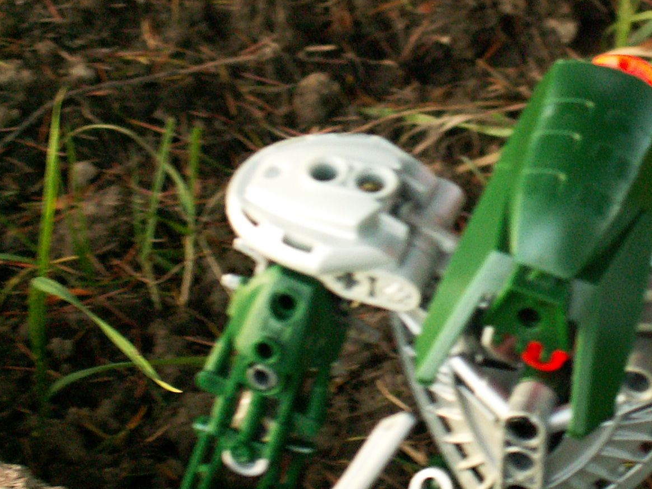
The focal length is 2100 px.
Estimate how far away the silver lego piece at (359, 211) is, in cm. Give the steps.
Opposite edges: (239, 166), (448, 257)
True size ~ 3.5 cm
Size in pixels = sqrt((448 - 239)**2 + (257 - 166)**2) = 228 px
Depth = focal length * true size / size in pixels = 2100 * 3.5 / 228 = 32.2 cm
